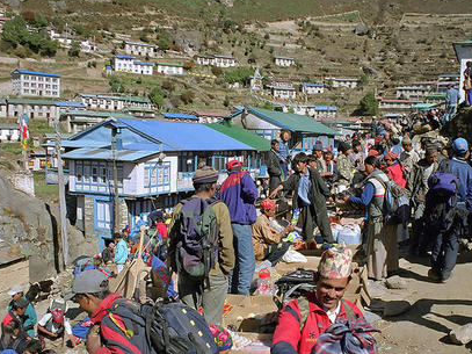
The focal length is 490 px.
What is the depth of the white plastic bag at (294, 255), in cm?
727.0
